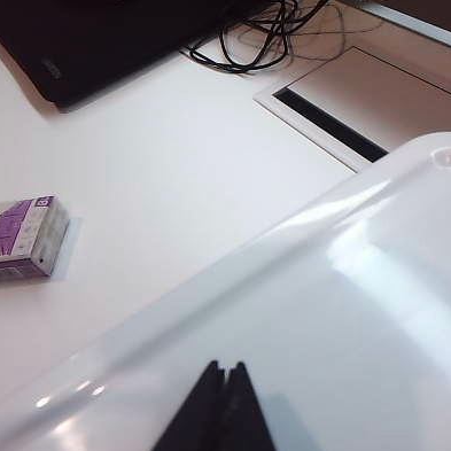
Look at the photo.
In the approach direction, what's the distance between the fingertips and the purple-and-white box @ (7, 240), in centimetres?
Roughly 20.4 cm ahead of the tips.
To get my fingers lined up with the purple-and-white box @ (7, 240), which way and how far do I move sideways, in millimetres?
Roughly 171 mm left for the purple-and-white box @ (7, 240).
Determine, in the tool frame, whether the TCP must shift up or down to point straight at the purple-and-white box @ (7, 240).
To aim directly at the purple-and-white box @ (7, 240), the end effector must shift, in its own frame, down.
